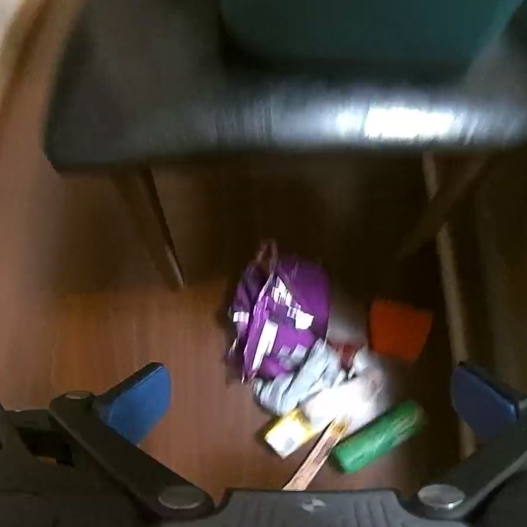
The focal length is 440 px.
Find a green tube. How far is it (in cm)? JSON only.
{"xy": [378, 438], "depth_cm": 62.4}
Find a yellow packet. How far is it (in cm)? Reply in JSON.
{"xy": [290, 435], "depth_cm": 62.1}
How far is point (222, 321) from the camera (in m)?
0.673
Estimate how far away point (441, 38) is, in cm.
23.8
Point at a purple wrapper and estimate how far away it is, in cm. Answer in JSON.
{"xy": [281, 317], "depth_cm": 63.5}
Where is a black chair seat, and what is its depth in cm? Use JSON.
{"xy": [198, 116], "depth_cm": 25.2}
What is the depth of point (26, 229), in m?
0.664
